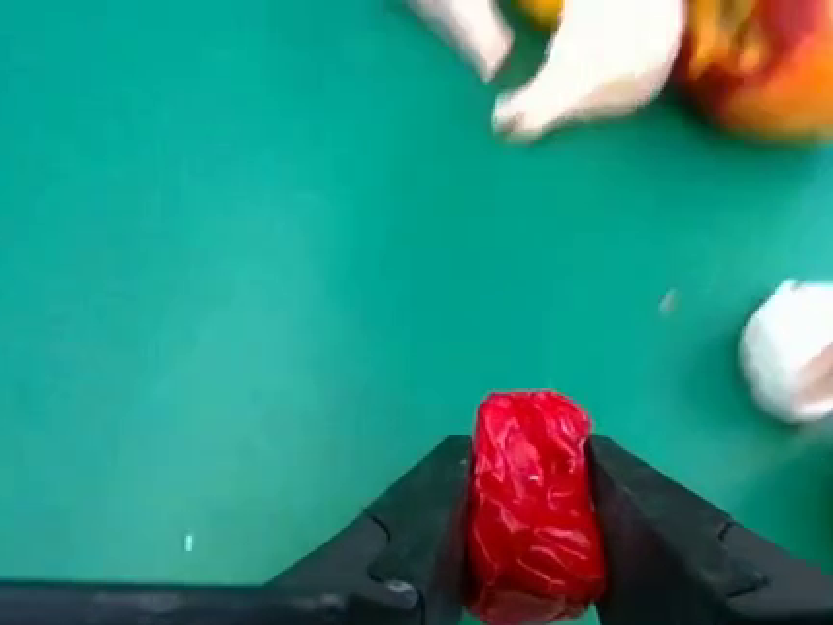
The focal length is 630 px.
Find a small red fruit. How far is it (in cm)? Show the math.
Pixel: (534, 499)
Edge pixels: (529, 393), (539, 622)
Span in the image = sqrt((539 - 529)^2 + (622 - 393)^2) = 229 px
Actual span: about 3.4 cm
Distance = focal length * actual span / span in the image = 630 * 3.4 / 229 = 9.4 cm
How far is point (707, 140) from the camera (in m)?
0.203
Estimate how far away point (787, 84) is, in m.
0.174
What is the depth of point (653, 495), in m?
0.081
